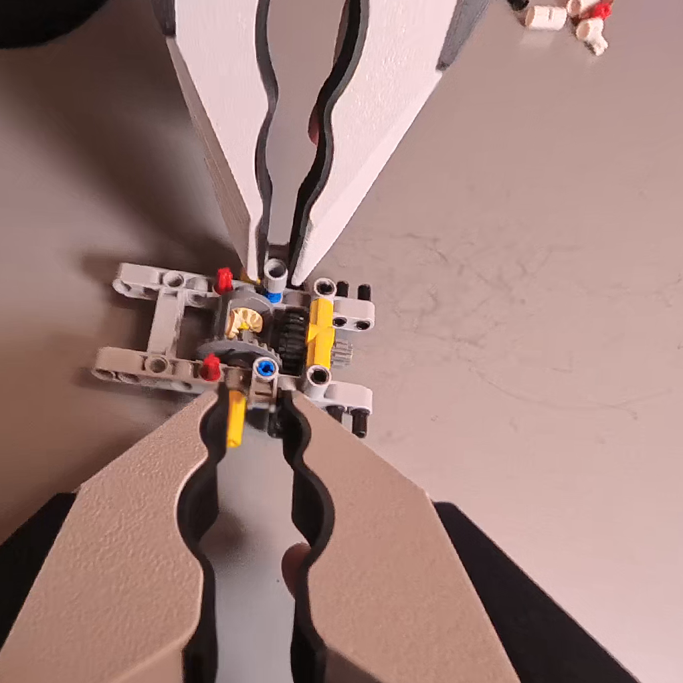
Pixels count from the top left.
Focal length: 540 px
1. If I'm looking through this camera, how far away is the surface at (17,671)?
2.1 in
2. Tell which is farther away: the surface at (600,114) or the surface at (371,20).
the surface at (600,114)
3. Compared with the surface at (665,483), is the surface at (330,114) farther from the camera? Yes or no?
no
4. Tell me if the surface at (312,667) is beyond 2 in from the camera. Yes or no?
yes
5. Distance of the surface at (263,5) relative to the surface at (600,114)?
7.9 in
